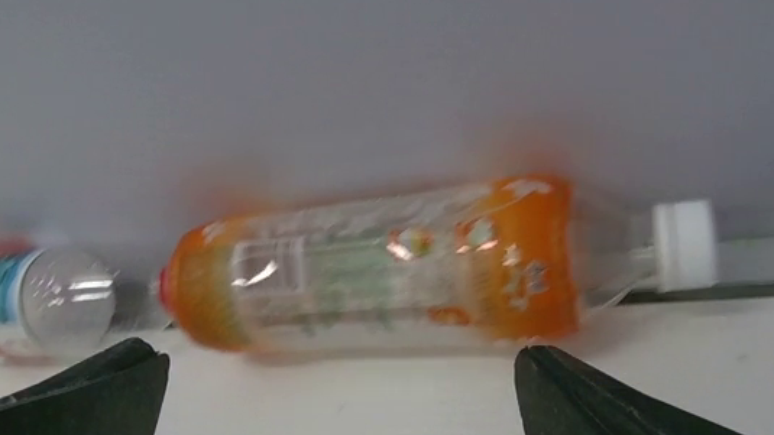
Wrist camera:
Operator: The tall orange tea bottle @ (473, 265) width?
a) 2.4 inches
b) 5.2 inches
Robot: a
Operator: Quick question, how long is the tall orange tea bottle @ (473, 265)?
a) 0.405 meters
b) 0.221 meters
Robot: b
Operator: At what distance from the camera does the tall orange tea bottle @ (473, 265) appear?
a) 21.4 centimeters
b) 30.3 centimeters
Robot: a
